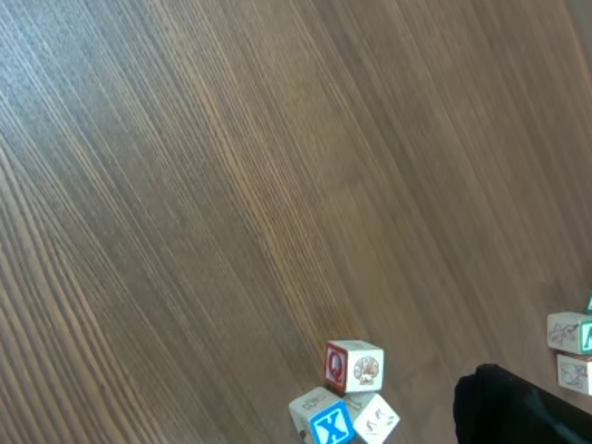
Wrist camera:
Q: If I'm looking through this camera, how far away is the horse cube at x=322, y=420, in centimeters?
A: It's 34.1 cm away.
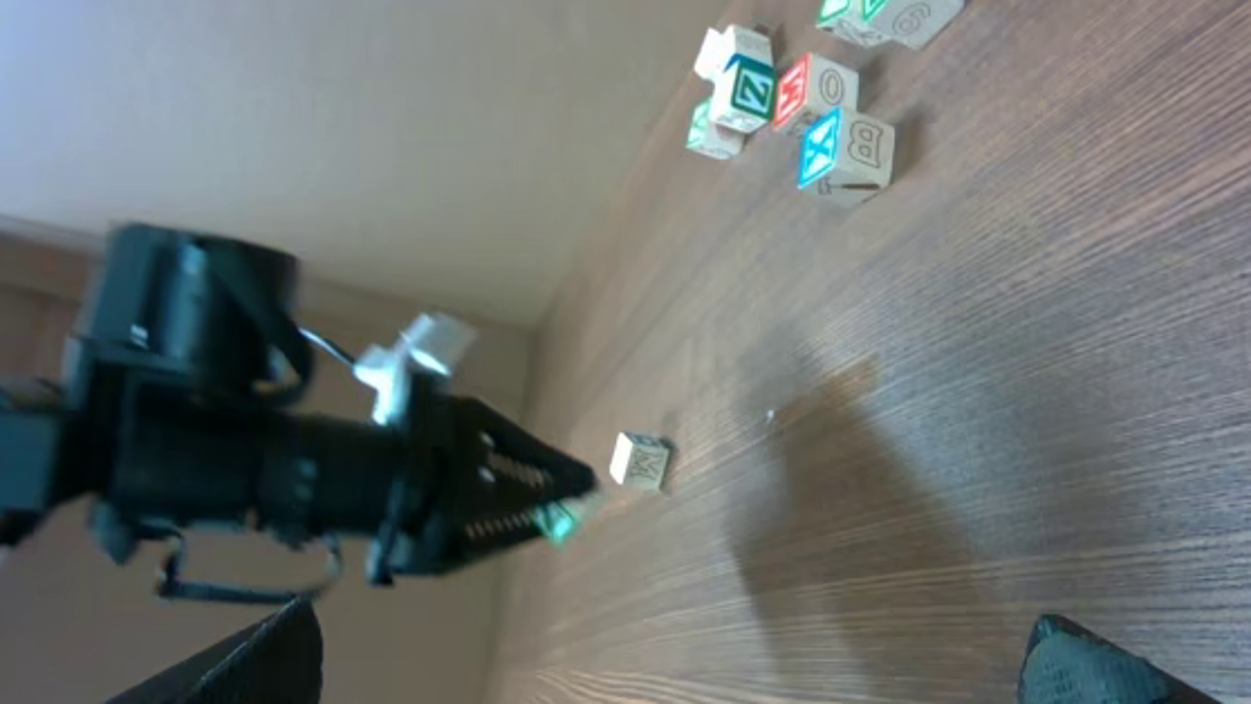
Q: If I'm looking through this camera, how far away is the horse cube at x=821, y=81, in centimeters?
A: It's 35.5 cm away.
